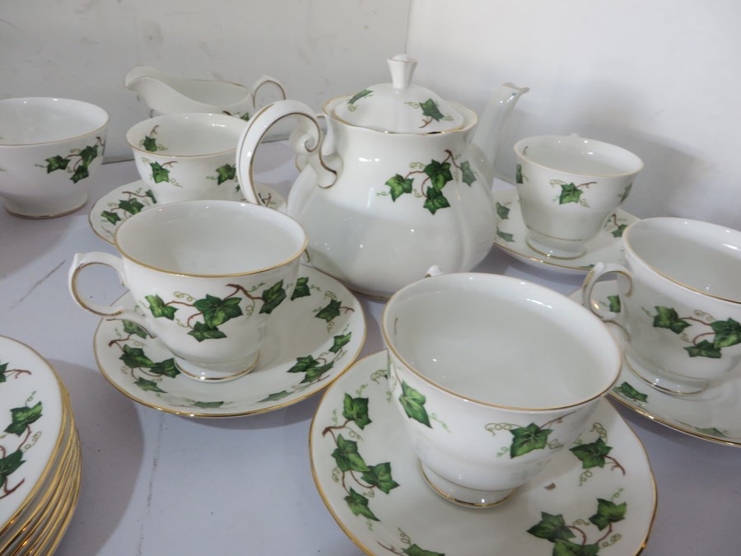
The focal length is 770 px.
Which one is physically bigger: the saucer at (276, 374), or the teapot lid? saucer
